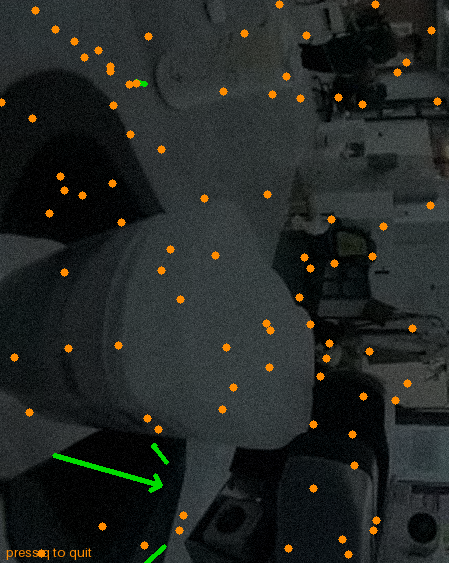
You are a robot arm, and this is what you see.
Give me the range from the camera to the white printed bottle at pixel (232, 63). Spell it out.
Thirty-six centimetres

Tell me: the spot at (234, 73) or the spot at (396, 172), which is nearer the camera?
The spot at (234, 73)

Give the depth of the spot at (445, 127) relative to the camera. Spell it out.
Four hundred sixty-three centimetres

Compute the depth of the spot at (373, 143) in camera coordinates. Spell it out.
Four hundred seventy-seven centimetres

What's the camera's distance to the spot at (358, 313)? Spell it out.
Three hundred seventeen centimetres

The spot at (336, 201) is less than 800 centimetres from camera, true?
Yes

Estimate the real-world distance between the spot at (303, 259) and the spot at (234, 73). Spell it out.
Three hundred twenty-two centimetres

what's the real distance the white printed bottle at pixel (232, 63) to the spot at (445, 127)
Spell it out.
Six hundred thirty-seven centimetres

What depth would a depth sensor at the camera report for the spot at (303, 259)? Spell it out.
Three hundred forty-seven centimetres

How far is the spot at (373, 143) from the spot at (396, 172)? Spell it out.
One hundred fifty-six centimetres

